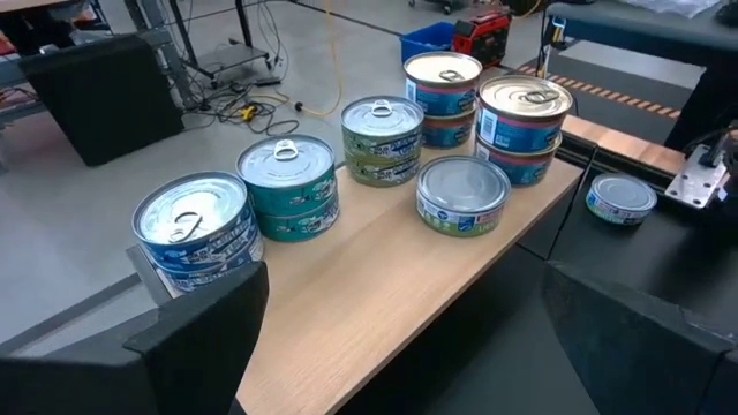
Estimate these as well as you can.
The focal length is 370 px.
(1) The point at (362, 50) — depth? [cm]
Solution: 341.5 centimeters from the camera.
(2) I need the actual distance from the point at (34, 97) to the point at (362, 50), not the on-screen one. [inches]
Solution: 97.4 inches or so.
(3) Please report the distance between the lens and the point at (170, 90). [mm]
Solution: The camera is 2308 millimeters from the point at (170, 90).
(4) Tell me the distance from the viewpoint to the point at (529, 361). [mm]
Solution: 400 millimeters or so.
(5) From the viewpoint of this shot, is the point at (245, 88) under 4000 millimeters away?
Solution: Yes.
